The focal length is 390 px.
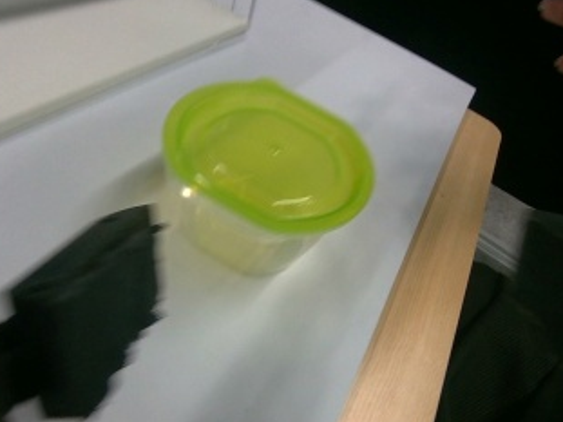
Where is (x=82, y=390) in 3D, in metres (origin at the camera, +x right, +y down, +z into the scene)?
(-0.032, 0.029, 0.063)

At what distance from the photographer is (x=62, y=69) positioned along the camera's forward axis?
25.9cm

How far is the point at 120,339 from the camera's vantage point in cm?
7.2

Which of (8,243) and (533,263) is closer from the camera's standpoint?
(533,263)

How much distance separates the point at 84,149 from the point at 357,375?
0.204 meters

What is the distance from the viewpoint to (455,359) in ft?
0.823

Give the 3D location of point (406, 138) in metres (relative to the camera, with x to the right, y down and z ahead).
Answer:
(0.115, -0.066, 0.354)

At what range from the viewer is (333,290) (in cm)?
22.2

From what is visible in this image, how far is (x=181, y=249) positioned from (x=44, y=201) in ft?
0.242

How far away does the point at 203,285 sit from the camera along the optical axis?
202mm

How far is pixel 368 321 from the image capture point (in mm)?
215

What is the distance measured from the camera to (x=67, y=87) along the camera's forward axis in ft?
0.818

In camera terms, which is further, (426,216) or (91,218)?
(426,216)

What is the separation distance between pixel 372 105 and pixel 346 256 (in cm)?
19.3

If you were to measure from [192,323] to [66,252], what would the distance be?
12.5cm

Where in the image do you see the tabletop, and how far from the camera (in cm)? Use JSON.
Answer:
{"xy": [420, 301], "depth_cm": 25.8}

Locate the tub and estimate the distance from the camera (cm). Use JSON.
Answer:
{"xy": [268, 176], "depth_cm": 18.1}

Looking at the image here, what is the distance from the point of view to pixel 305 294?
215 millimetres

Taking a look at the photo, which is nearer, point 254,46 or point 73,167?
point 73,167
